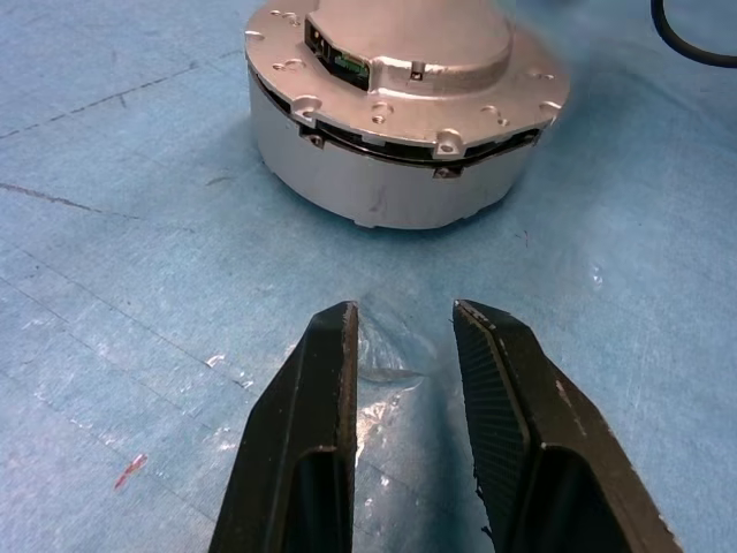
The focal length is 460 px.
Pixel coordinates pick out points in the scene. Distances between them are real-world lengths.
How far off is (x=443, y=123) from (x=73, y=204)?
0.11 metres

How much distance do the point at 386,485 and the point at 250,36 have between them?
0.12 m

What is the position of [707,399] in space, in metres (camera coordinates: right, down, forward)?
(0.096, 0.033, 0.127)

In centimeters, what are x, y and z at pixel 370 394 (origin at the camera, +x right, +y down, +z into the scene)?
(0.0, 2.7, 11.1)

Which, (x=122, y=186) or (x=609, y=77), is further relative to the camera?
(x=609, y=77)

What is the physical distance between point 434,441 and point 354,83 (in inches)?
3.60

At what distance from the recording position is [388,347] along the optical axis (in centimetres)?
11.9

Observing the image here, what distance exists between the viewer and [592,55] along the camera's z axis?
0.794ft

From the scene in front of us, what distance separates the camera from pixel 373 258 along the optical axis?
0.448ft

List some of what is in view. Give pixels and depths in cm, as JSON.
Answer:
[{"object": "lid", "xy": [403, 58], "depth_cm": 11.3}, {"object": "motor housing", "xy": [390, 173], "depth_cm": 11.6}]

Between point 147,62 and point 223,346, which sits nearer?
point 223,346

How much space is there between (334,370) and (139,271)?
3.03 inches

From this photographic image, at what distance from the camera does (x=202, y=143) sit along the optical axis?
0.506ft

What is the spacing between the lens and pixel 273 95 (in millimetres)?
118

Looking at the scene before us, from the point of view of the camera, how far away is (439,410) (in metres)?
0.11

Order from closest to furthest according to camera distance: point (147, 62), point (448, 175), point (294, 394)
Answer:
point (294, 394)
point (448, 175)
point (147, 62)

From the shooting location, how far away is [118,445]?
9.6cm

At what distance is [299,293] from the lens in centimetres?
12.5
